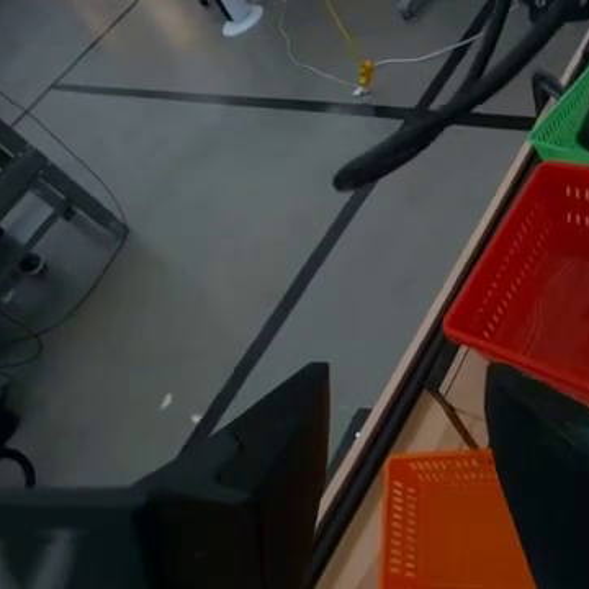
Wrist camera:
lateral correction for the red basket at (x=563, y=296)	right
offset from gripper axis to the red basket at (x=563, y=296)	129 mm to the right, 73 mm down
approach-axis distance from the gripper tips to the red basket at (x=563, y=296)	262 mm
